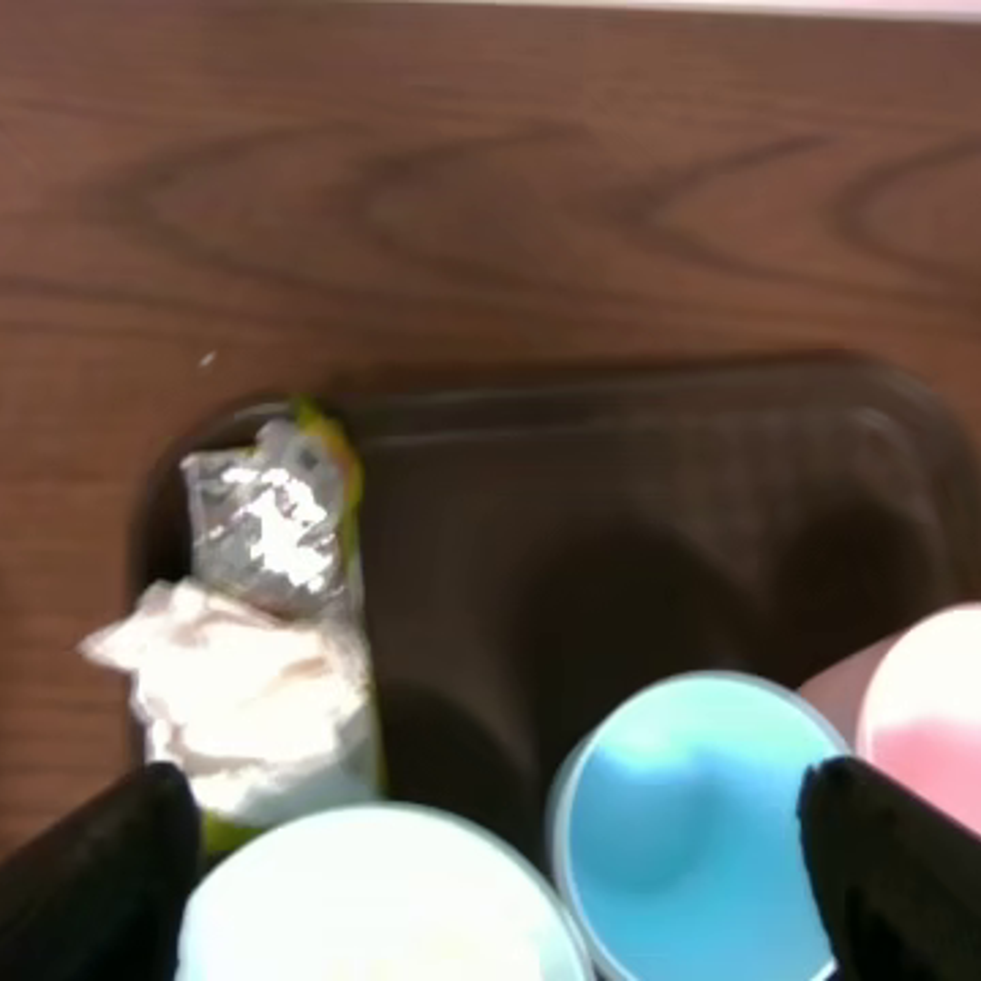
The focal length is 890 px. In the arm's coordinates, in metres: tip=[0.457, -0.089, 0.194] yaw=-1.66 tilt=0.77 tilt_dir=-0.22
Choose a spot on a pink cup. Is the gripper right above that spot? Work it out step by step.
Pink cup: at (976, 704)
Going straight down, the gripper lands at: (418, 779)
Error right in the image ≈ 0.157 m
Error up in the image ≈ 0.023 m
Image right, in the arm's axes = (cos(yaw), sin(yaw)) = (cos(-1.66), sin(-1.66)) = (-0.089, -0.996)
Image up, in the arm's axes = (-sin(yaw), cos(yaw)) = (0.996, -0.089)
Move = error right × image right + error up × image up = 0.157 × (-0.089, -0.996) + 0.023 × (0.996, -0.089) = (0.009, -0.158) m
Goal = tip + move = (0.457, -0.089) + (0.009, -0.158) = (0.466, -0.247) m
Length of the move = √(0.009² + (-0.158)²) = 0.158 m
Lined up (within 0.02 m)? 0.158 ≥ 0.02, so no
